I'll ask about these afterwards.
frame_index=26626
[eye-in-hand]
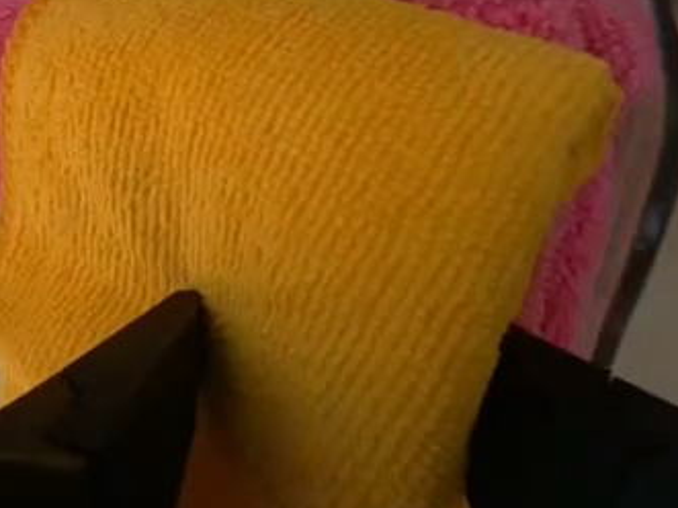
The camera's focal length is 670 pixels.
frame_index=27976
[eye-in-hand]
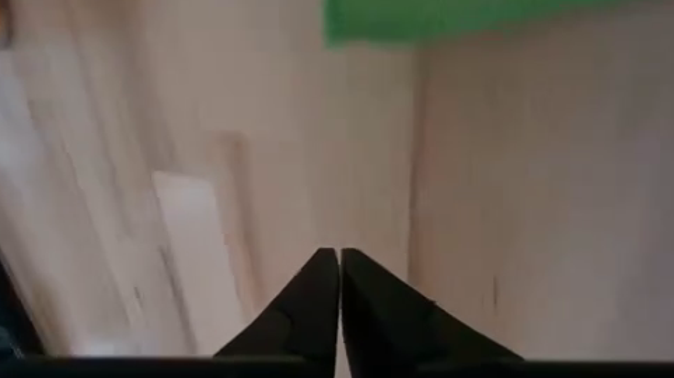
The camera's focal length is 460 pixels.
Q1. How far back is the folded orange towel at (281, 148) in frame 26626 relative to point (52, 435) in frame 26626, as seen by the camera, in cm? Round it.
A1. 3 cm

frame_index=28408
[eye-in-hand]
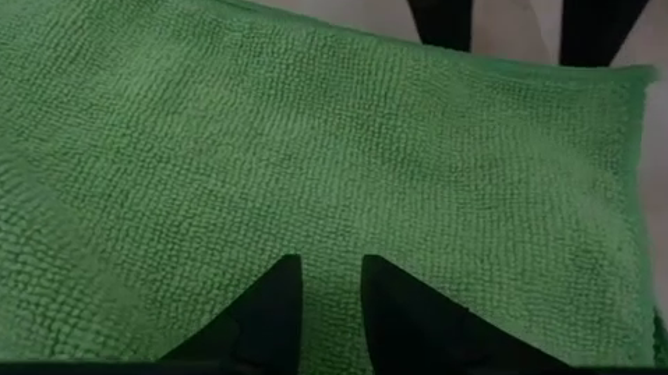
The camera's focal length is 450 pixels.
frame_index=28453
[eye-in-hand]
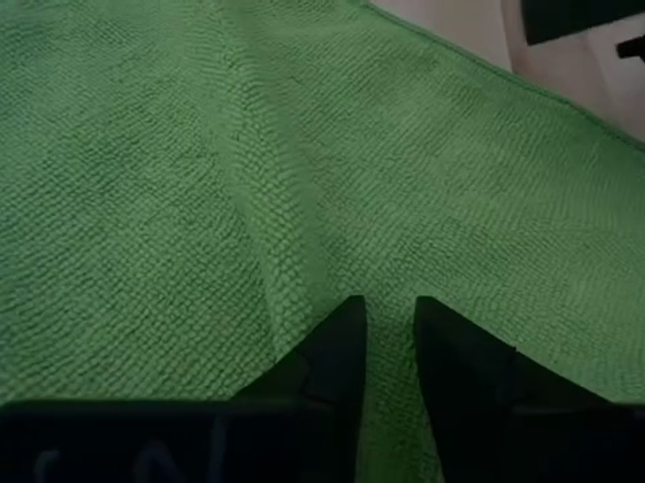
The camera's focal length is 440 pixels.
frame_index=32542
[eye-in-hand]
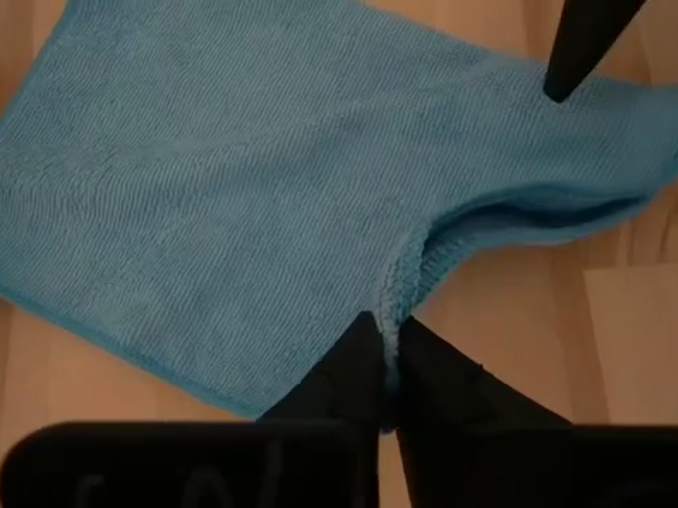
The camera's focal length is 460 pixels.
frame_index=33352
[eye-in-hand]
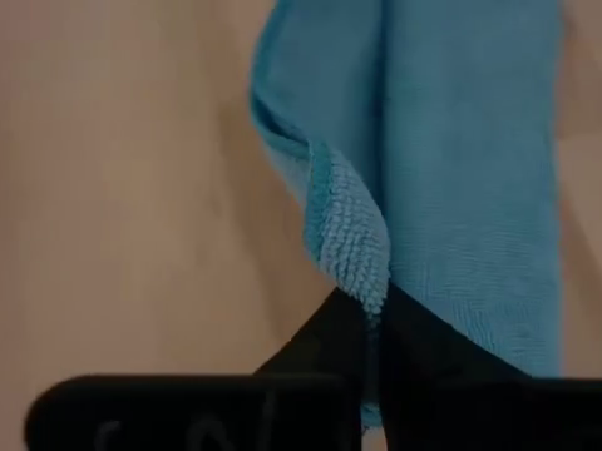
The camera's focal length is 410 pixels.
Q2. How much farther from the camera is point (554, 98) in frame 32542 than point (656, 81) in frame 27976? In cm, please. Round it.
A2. 4 cm

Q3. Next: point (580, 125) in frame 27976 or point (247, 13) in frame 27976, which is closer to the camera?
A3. point (580, 125) in frame 27976

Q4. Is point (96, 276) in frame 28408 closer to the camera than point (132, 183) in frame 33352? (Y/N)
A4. Y

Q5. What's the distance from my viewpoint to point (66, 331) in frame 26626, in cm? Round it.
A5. 12 cm

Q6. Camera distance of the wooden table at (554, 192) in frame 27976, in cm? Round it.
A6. 13 cm

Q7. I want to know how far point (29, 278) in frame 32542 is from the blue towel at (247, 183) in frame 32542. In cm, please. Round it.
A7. 10 cm

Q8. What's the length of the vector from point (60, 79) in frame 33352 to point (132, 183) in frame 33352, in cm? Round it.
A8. 7 cm

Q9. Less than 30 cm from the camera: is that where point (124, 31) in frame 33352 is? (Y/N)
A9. Y

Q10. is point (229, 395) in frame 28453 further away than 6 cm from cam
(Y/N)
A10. Y

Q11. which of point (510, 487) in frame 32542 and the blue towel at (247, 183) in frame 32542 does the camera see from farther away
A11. the blue towel at (247, 183) in frame 32542

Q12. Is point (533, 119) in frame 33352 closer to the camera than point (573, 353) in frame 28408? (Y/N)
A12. N

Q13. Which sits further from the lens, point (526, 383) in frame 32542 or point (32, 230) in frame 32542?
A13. point (32, 230) in frame 32542

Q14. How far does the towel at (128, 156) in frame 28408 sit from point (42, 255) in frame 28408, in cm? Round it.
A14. 3 cm

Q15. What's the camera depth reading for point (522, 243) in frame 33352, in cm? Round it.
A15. 15 cm

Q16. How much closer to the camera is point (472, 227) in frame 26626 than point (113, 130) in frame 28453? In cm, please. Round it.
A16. 5 cm

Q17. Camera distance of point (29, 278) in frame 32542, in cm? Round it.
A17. 20 cm

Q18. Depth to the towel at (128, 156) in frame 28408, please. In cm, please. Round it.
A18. 12 cm

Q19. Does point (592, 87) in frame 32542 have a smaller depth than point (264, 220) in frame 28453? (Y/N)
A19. N

